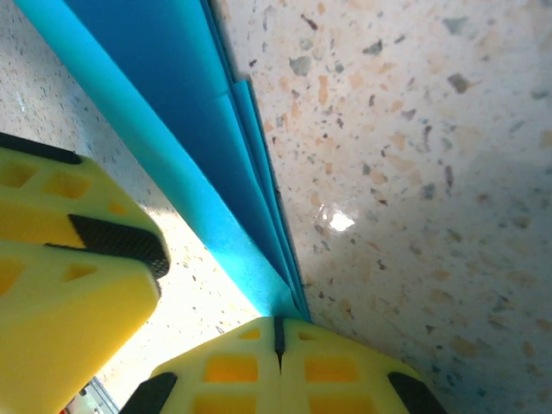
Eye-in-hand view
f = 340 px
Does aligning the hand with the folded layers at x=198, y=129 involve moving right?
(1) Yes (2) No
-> (2)
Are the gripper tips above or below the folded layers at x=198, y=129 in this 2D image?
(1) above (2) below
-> (2)
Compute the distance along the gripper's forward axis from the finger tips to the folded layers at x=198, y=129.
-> 0.011 m
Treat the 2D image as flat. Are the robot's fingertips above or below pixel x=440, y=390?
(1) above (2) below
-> (1)
